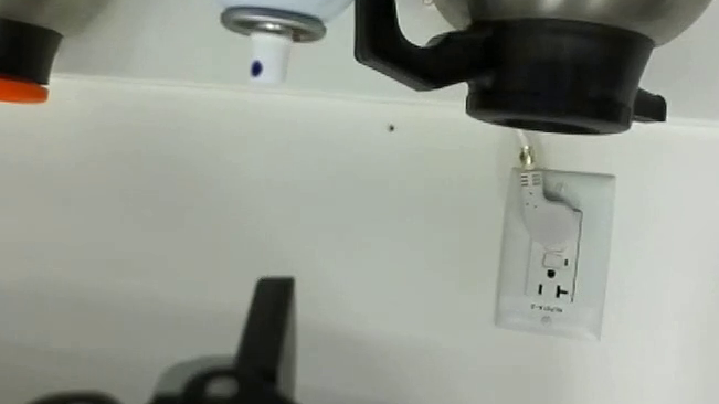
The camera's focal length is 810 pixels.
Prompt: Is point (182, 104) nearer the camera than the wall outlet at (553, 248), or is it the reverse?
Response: wall outlet at (553, 248)

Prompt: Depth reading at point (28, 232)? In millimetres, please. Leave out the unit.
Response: 700

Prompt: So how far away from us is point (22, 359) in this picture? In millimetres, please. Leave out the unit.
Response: 697

